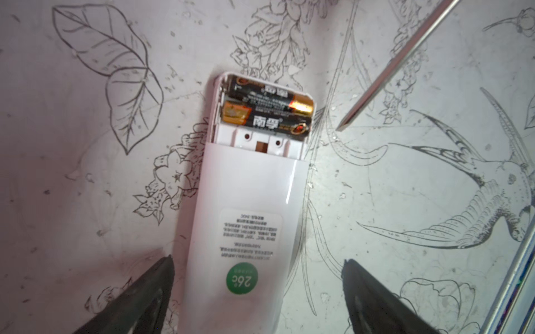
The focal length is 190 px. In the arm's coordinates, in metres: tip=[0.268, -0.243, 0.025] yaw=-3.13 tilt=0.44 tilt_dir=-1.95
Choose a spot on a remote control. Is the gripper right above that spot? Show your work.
Remote control: pixel (245, 202)
Where the gripper would land: (255, 272)
Gap right in the picture ≈ -0.005 m
Gap up in the picture ≈ 0.034 m
Picture right, in the arm's axes = (cos(yaw), sin(yaw)) = (cos(-3.13), sin(-3.13)) = (-1.000, -0.012)
Picture up, in the arm's axes = (-sin(yaw), cos(yaw)) = (0.012, -1.000)
Move = gap right * picture right + gap up * picture up = -0.005 * (-1.000, -0.012) + 0.034 * (0.012, -1.000) = (0.005, -0.034) m
Goal = tip + move = (0.268, -0.243) + (0.005, -0.034) = (0.273, -0.277) m
Distance to move = sqrt(0.005^2 + (-0.034)^2) = 0.034 m
Lined up (within 0.02 m)? 0.034 >= 0.02, so no
